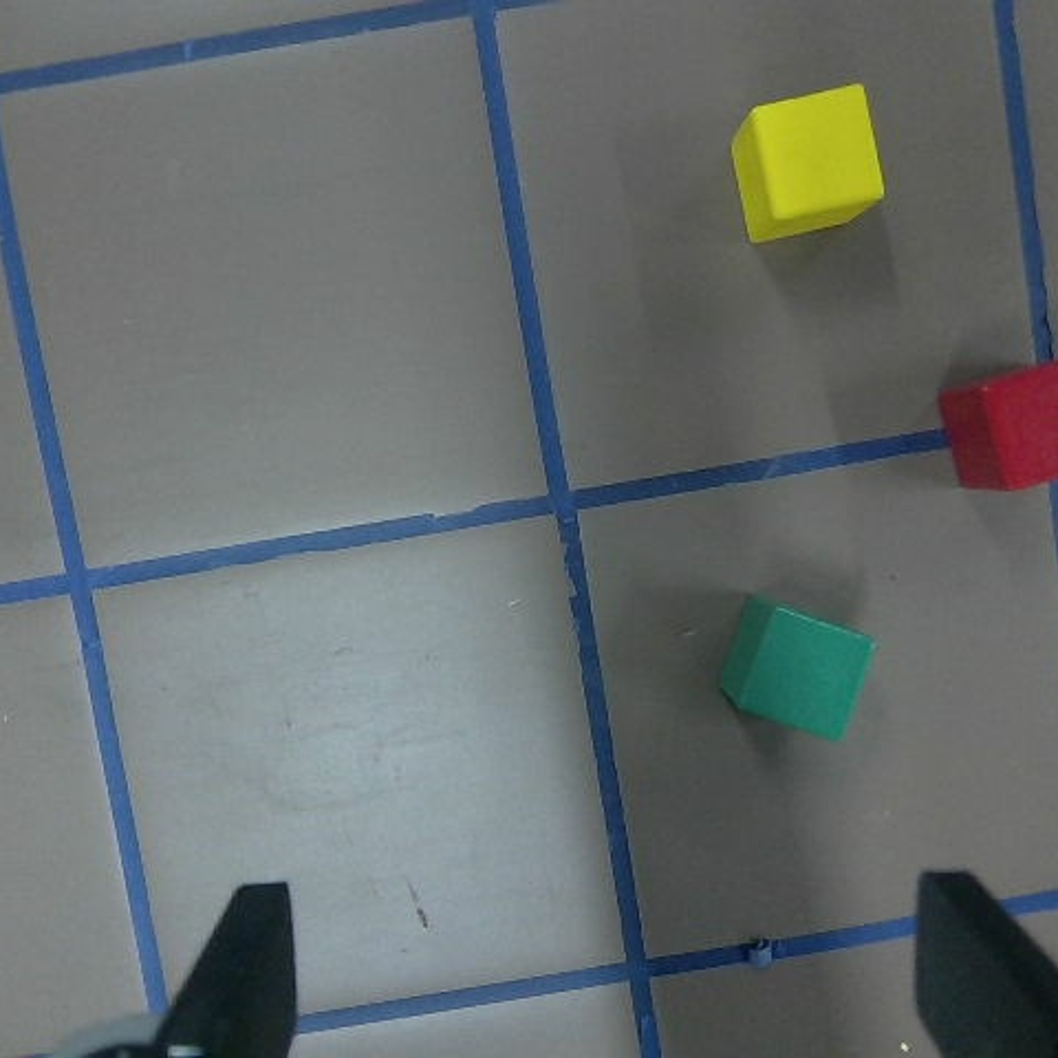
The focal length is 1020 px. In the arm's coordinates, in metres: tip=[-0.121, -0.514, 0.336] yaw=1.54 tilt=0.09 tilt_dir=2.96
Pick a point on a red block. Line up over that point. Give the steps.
Red block: at (1023, 428)
Going straight down, the gripper lands at: (540, 635)
Offset right in the picture ≈ 0.211 m
Offset up in the picture ≈ 0.093 m
Picture right, in the arm's axes = (cos(yaw), sin(yaw)) = (cos(1.54), sin(1.54)) = (0.031, 1.000)
Picture up, in the arm's axes = (-sin(yaw), cos(yaw)) = (-1.000, 0.031)
Move = offset right × picture right + offset up × picture up = 0.211 × (0.031, 1.000) + 0.093 × (-1.000, 0.031) = (-0.086, 0.214) m
Goal = tip + move = (-0.121, -0.514) + (-0.086, 0.214) = (-0.207, -0.300) m
Length of the move = √((-0.086)² + 0.214²) = 0.231 m
Lined up before moving (within 0.02 m)? 0.231 ≥ 0.02, so no
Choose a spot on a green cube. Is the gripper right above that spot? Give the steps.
Green cube: at (799, 666)
Going straight down, the gripper lands at: (540, 635)
Offset right in the picture ≈ 0.111 m
Offset up in the picture ≈ -0.010 m
Picture right, in the arm's axes = (cos(yaw), sin(yaw)) = (cos(1.54), sin(1.54)) = (0.031, 1.000)
Picture up, in the arm's axes = (-sin(yaw), cos(yaw)) = (-1.000, 0.031)
Move = offset right × picture right + offset up × picture up = 0.111 × (0.031, 1.000) + (-0.010) × (-1.000, 0.031) = (0.013, 0.111) m
Goal = tip + move = (-0.121, -0.514) + (0.013, 0.111) = (-0.108, -0.403) m
Length of the move = √(0.013² + 0.111²) = 0.112 m
Lined up (within 0.02 m)? 0.112 ≥ 0.02, so no
